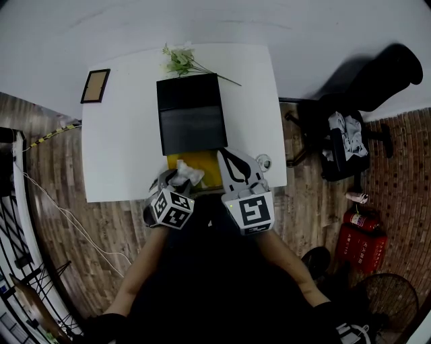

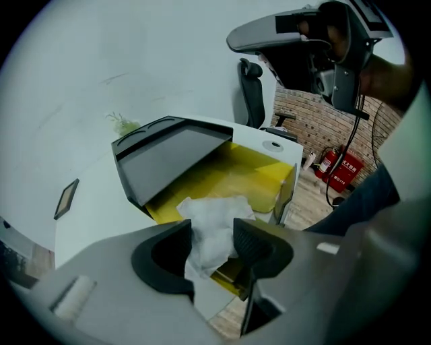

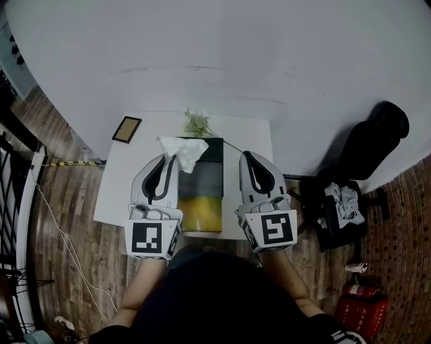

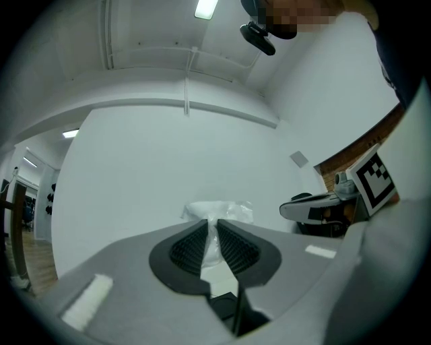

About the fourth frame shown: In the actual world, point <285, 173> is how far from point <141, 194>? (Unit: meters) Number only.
1.245
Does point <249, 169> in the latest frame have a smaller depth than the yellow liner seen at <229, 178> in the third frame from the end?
No
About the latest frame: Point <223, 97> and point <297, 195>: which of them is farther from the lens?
point <223, 97>
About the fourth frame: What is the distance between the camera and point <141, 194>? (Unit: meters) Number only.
0.475
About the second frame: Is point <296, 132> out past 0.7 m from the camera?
Yes
